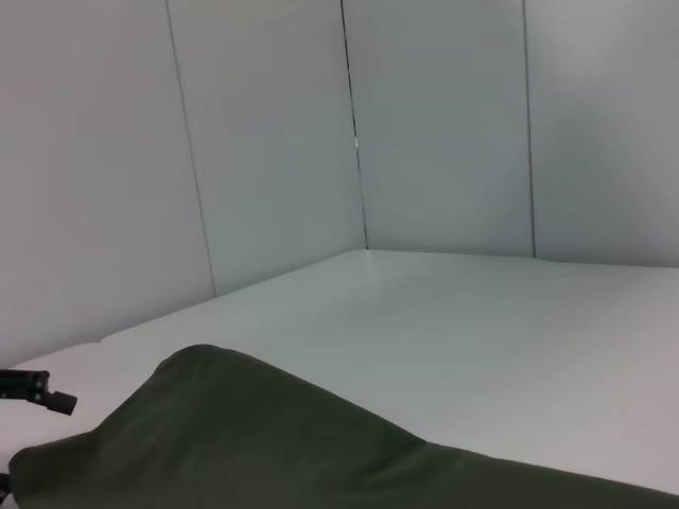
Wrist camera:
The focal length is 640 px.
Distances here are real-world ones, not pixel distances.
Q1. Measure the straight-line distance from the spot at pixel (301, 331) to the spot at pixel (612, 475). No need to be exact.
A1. 474 mm

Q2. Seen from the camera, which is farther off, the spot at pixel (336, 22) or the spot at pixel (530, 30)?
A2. The spot at pixel (336, 22)

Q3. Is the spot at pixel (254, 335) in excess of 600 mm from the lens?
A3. Yes

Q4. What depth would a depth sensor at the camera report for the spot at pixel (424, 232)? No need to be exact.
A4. 1246 mm

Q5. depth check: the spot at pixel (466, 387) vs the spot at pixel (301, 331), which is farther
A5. The spot at pixel (301, 331)

